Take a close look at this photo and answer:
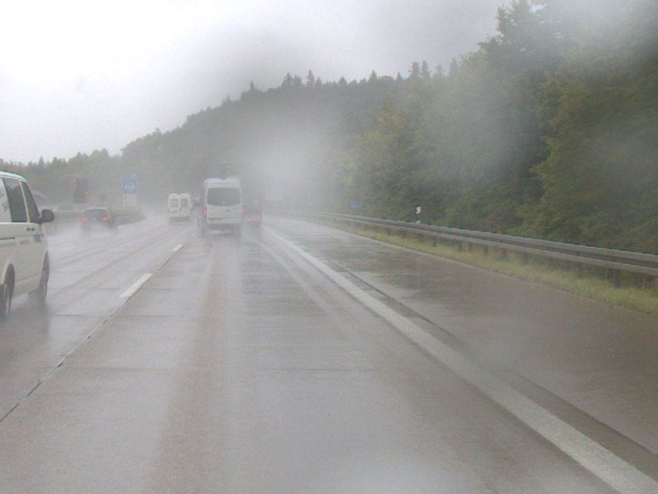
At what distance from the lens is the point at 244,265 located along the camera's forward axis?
70.2m

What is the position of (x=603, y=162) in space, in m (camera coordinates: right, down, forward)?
(8.06, -2.38, 34.43)

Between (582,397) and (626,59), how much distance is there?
69.8 feet

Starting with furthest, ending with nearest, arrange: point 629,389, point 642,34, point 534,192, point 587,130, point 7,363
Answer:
point 534,192, point 587,130, point 642,34, point 7,363, point 629,389

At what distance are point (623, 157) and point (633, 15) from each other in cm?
350

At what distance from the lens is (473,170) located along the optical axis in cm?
5278

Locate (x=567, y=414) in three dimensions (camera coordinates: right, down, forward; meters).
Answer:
(1.71, 1.15, 8.47)

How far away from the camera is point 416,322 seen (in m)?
14.8

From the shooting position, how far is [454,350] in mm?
12013

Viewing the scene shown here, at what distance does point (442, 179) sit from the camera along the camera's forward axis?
5924 centimetres

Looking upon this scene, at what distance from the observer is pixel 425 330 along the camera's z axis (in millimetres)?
13796

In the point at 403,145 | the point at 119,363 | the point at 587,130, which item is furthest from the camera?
the point at 403,145

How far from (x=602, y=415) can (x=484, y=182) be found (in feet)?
133

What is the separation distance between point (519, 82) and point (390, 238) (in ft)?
23.6

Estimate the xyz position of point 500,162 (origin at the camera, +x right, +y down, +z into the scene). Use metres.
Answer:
(6.80, -3.23, 46.07)

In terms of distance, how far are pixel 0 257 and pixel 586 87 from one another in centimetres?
2576

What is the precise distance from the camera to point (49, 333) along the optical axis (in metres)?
12.7

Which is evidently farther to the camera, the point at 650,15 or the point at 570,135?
the point at 570,135

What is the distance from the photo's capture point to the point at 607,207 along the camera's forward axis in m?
34.3

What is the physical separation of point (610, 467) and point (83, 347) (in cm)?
628

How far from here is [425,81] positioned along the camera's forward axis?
66203 millimetres

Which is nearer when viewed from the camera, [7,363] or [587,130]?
[7,363]
